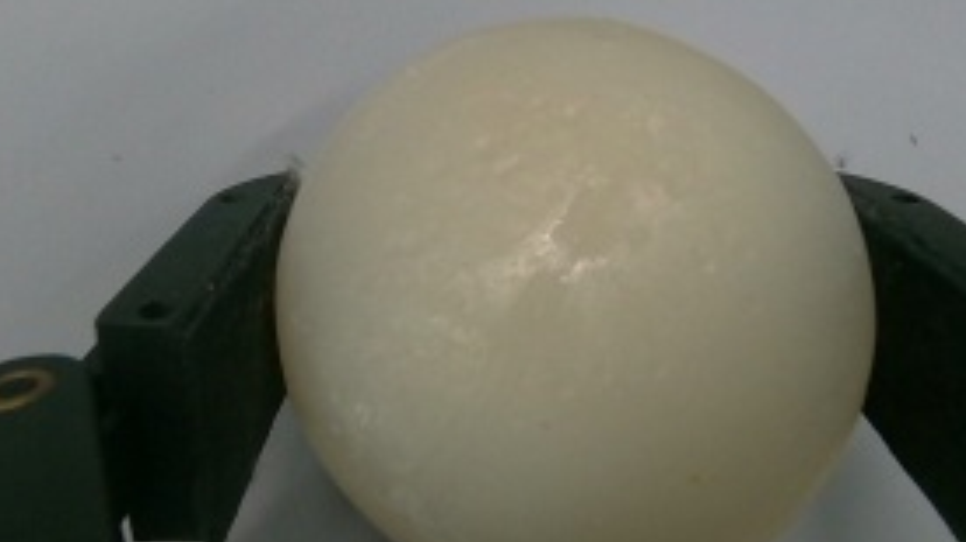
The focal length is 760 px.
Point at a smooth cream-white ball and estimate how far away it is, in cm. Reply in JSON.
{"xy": [575, 291], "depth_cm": 7.1}
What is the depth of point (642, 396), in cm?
6.9
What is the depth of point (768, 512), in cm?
7.2
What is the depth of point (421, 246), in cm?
7.4
